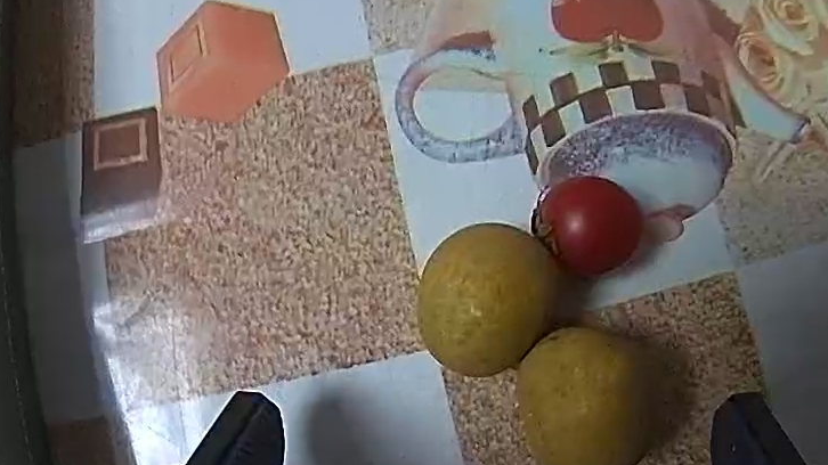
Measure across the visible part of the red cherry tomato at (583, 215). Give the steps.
Actual span ≈ 2.0 cm
Edge pixels: (556, 183), (624, 262)
Apparent span = √((624 - 556)² + (262 - 183)²) = 104 px
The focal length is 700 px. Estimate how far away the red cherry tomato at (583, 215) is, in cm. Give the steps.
Depth = focal length · actual span / apparent span = 700 · 2.0 / 104 = 13.5 cm
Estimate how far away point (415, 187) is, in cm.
14.5
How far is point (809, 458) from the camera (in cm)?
13.9
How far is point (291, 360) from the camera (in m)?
0.134
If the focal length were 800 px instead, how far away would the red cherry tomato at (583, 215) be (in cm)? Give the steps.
Depth = focal length · actual span / apparent span = 800 · 2.0 / 104 = 15.4 cm
